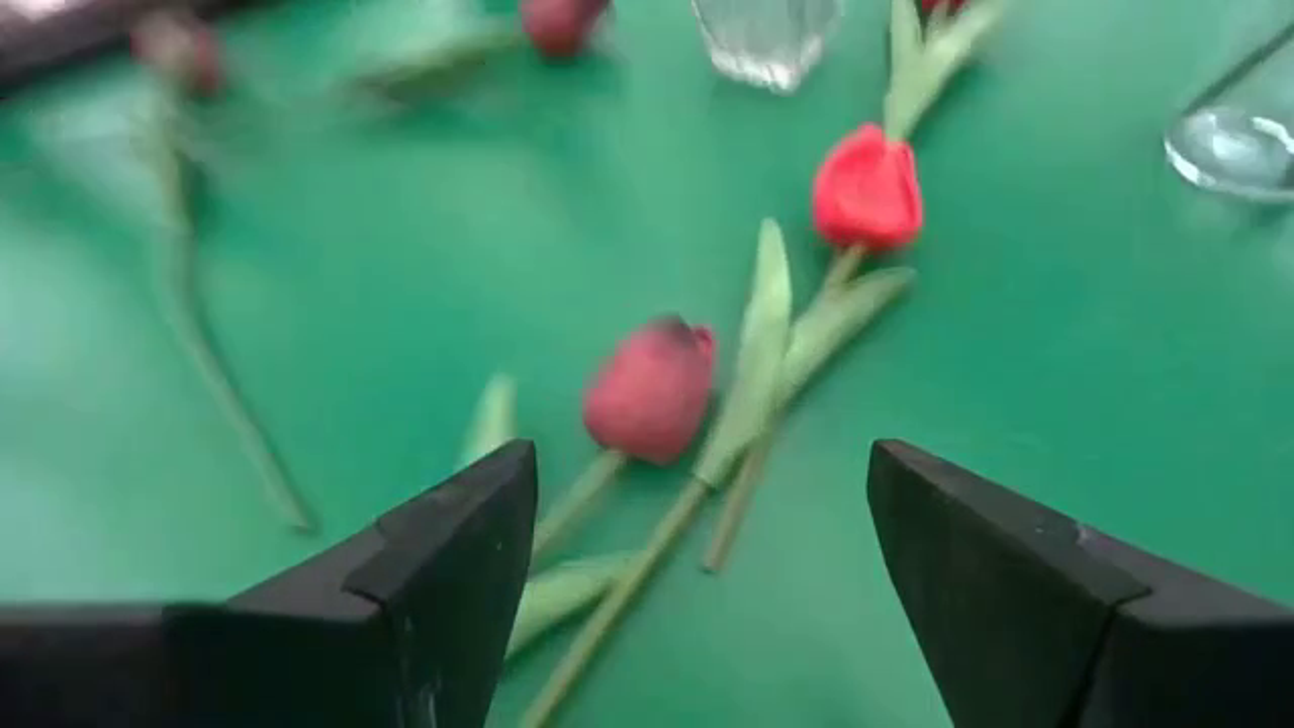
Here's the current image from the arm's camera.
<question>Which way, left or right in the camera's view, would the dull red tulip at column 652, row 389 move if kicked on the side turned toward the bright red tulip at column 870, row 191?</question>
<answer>left</answer>
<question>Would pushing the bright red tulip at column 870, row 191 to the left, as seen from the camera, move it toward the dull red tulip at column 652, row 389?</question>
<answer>yes</answer>
